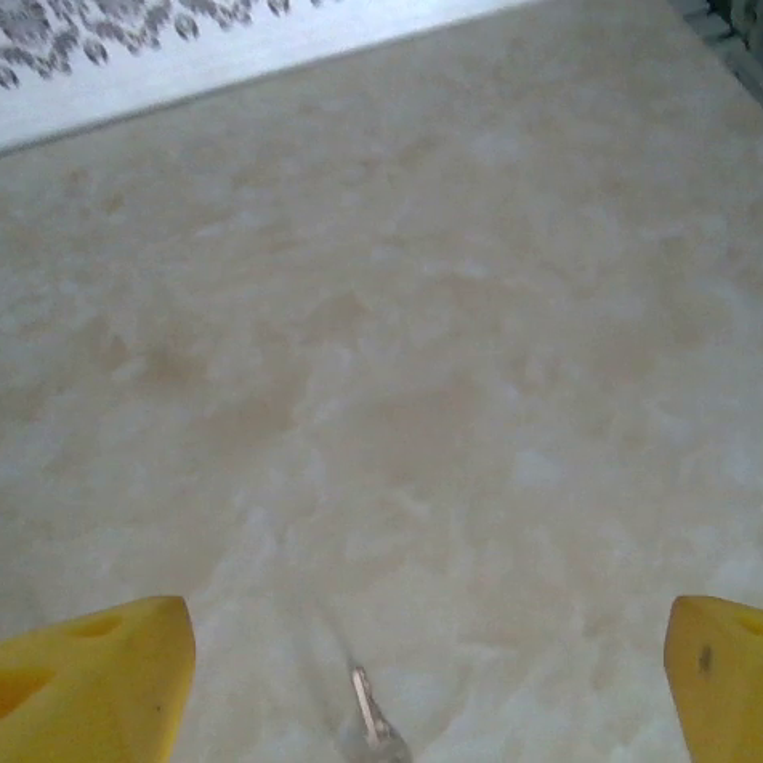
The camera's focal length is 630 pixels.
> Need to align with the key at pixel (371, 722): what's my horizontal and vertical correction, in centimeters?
To center the key at pixel (371, 722) on the tool axis, the gripper moves 1.9 centimetres to the left and 12.3 centimetres down.
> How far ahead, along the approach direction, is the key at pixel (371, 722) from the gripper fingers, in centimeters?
In the pointing direction, the distance still to close between the jaws and the key at pixel (371, 722) is 7.5 centimetres.
